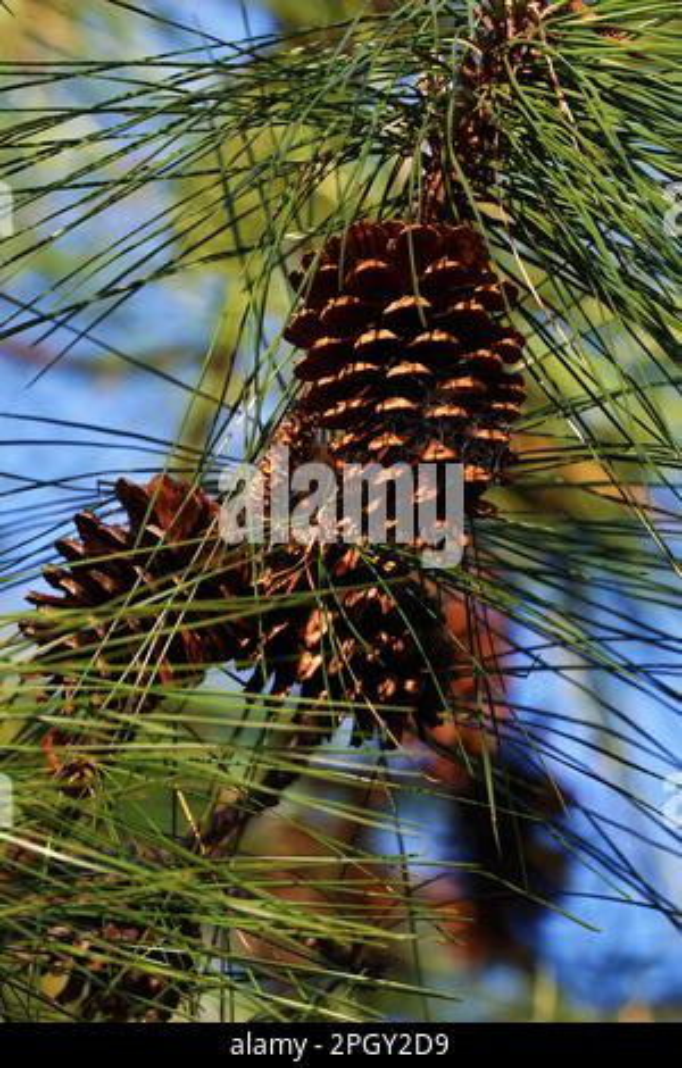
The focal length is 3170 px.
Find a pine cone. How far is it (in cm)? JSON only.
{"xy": [410, 351], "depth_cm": 107.9}
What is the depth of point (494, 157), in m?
1.12
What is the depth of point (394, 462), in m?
1.06
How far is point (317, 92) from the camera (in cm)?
111.1
